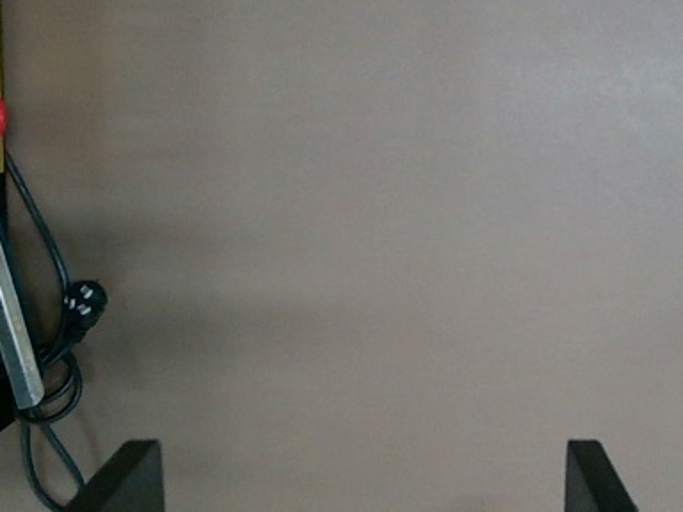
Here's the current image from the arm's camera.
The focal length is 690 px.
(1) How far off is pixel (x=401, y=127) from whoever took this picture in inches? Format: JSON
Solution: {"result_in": 23}
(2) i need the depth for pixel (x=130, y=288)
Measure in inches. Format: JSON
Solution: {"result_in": 25}
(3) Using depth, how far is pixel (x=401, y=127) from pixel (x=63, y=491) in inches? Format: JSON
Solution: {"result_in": 17}
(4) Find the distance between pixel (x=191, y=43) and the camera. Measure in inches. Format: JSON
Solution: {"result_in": 23}
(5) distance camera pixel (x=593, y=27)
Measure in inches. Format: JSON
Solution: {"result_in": 22}
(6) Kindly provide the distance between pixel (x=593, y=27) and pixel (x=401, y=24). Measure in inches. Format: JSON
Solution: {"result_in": 6}
